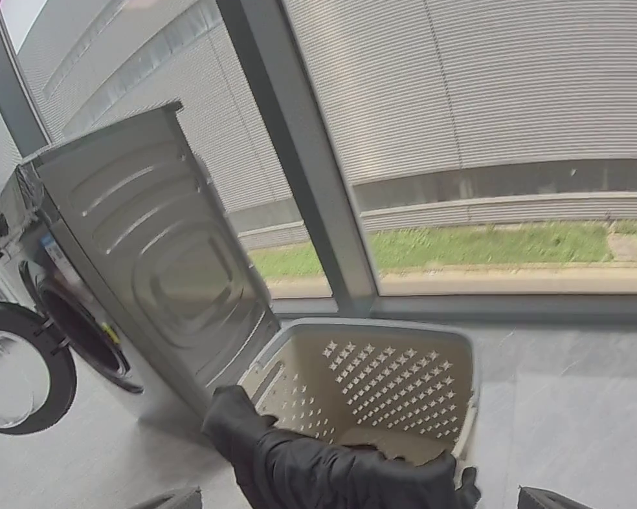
Tell me how far it is between the garment near (338, 484) and the spot at pixel (391, 250). In m, please. Digits only. -> 0.771
Length of the straight line joining the spot at pixel (435, 408) and the spot at pixel (117, 447) in m? Digits only. -> 1.135
which one closer to camera, the garment near (338, 484) or the spot at pixel (117, 447)? -> garment near (338, 484)
If I'm looking through this camera, how far away is the spot at pixel (435, 408) in m? Digits only. -> 0.583
Could you estimate how far the spot at pixel (393, 339) is from the camera in m? Digits only. -> 0.547
How far into the scene is the spot at pixel (617, 144), counting from the camera in m? Digits only. -> 0.586
How far off is the spot at pixel (391, 250) from whoever took this picture in m? Digits only. -> 1.038
